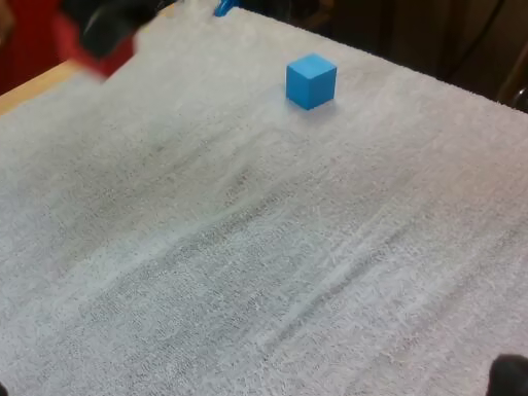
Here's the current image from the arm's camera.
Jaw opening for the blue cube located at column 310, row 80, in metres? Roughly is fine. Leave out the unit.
0.05
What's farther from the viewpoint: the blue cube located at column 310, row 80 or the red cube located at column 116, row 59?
blue cube
